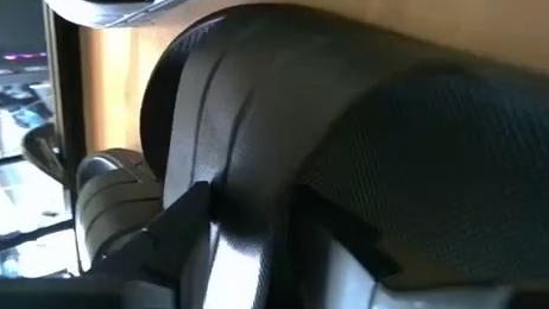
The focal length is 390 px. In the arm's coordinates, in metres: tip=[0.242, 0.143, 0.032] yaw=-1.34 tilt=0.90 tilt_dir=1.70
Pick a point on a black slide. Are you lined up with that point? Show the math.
Black slide: pixel (336, 180)
Spot straight below the gripper: (255, 202)
Gap right in the picture ≈ 0.015 m
Gap up in the picture ≈ 0.007 m
Picture right, in the arm's axes = (cos(yaw), sin(yaw)) = (cos(-1.34), sin(-1.34)) = (0.229, -0.973)
Picture up, in the arm's axes = (-sin(yaw), cos(yaw)) = (0.973, 0.229)
Move = gap right × picture right + gap up × picture up = 0.015 × (0.229, -0.973) + 0.007 × (0.973, 0.229) = (0.010, -0.013) m
Goal = tip + move = (0.242, 0.143) + (0.010, -0.013) = (0.252, 0.130) m
Length of the move = √(0.010² + (-0.013)²) = 0.016 m
Lined up (within 0.02 m)? 0.016 < 0.02, so yes
